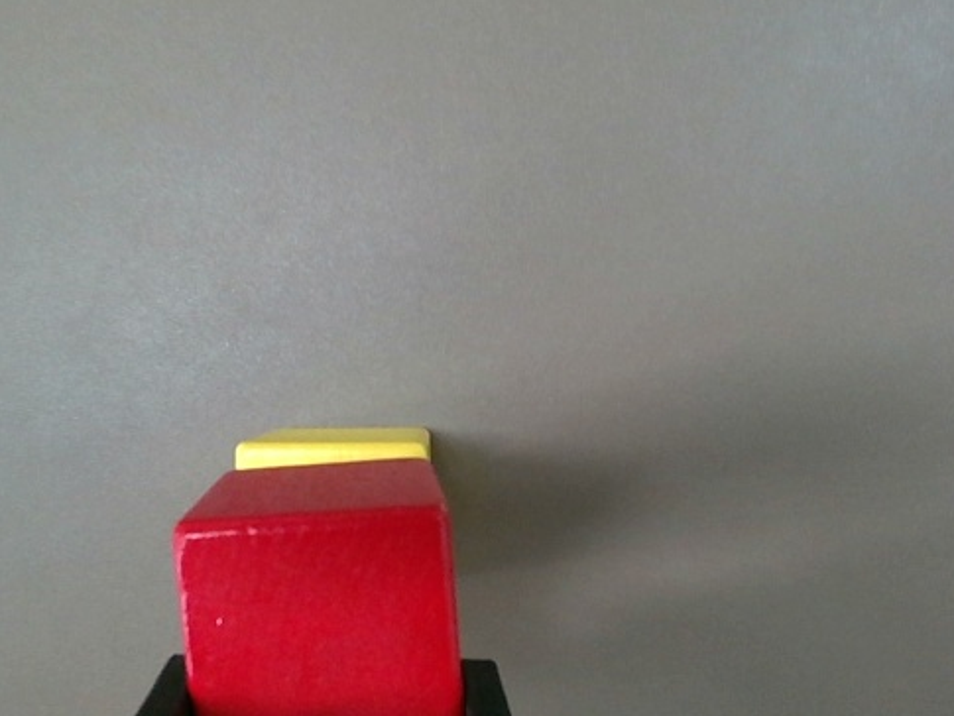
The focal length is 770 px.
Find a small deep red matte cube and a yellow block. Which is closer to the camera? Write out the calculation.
Small deep red matte cube: at (315, 569), depth ≈ 13.6 cm
Yellow block: at (292, 445), depth ≈ 20.8 cm
Depths: 13.6 < 20.8
Closer to the camera: small deep red matte cube
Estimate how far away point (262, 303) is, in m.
0.241
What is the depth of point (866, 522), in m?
0.233
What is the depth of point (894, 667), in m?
0.235
